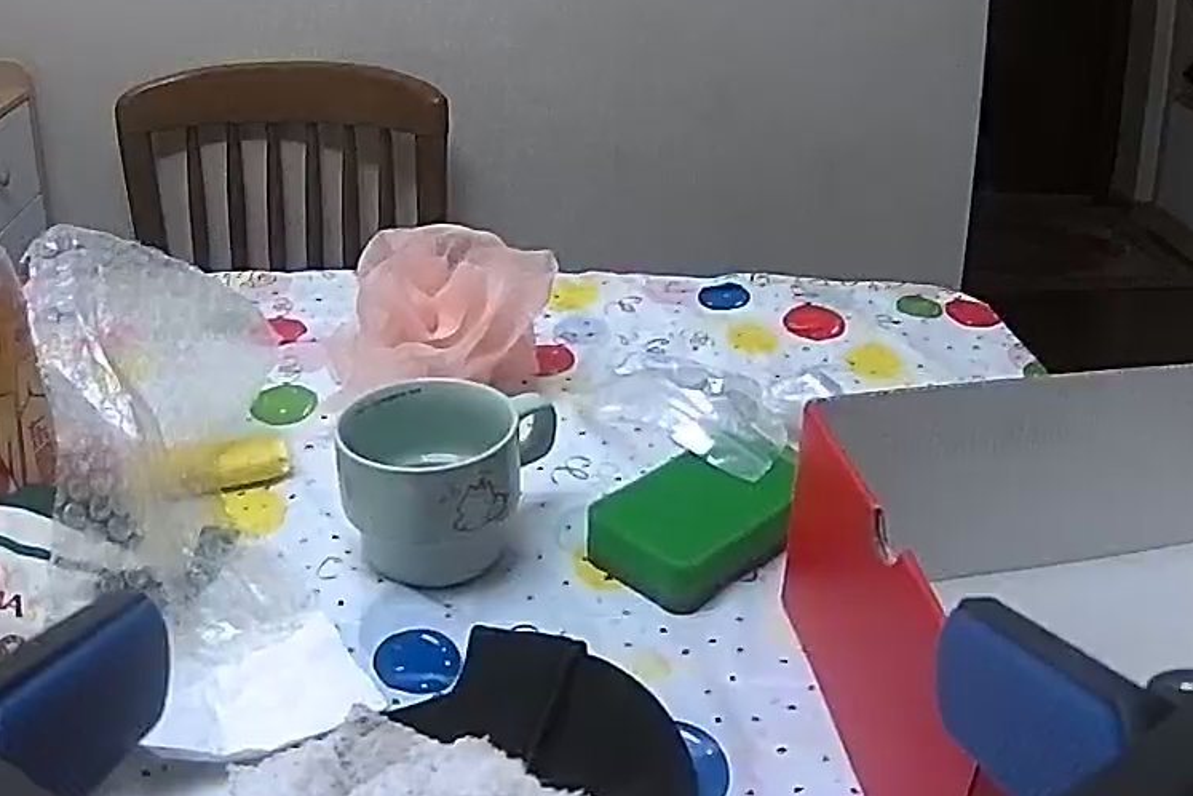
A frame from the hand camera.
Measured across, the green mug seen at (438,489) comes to 8 centimeters.
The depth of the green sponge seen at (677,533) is 55 centimeters.
